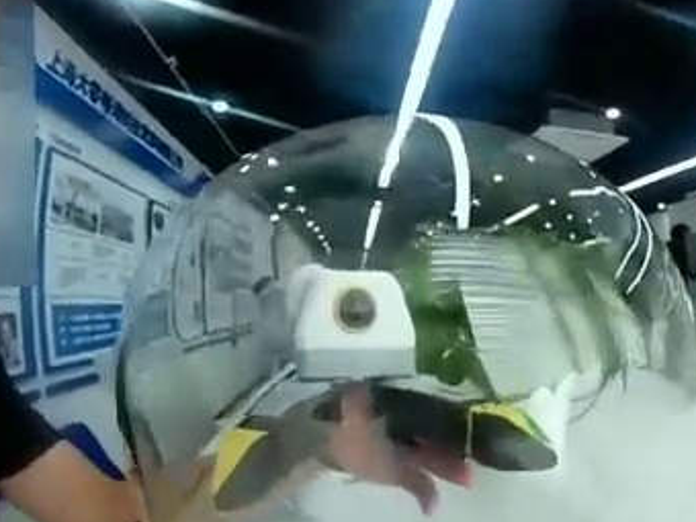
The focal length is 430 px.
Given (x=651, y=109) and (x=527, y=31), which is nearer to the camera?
(x=527, y=31)

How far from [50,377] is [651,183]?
17.850ft

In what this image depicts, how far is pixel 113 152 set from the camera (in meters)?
2.472

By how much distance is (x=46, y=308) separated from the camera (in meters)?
1.715

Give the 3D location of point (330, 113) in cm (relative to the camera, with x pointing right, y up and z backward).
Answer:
(-18.6, 132.5, -375.3)

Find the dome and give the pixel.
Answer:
(410, 375)

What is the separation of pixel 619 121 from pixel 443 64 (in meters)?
1.655

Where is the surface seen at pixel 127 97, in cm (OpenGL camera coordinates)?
(-154.4, 119.4, -261.0)

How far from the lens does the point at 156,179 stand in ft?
10.358

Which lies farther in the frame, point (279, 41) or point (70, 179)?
point (279, 41)

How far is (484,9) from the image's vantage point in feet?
7.778

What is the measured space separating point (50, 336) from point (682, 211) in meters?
5.351

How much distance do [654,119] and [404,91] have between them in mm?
2168

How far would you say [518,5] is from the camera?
2.261m

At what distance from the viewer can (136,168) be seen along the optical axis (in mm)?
2795

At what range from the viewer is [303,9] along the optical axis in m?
2.463

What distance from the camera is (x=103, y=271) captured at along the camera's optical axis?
2312 millimetres
